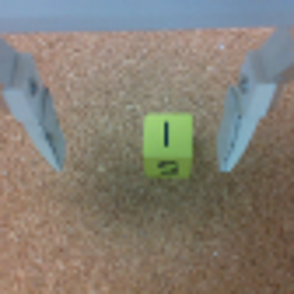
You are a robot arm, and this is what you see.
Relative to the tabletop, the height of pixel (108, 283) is 0 centimeters.
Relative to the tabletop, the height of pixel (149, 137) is 4 centimeters.
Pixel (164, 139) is 3 centimeters above the tabletop.
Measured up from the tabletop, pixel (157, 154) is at 3 centimeters.
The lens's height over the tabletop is 26 centimeters.
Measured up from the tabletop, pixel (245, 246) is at 0 centimeters.
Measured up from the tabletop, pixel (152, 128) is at 4 centimeters.
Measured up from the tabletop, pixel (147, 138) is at 4 centimeters.
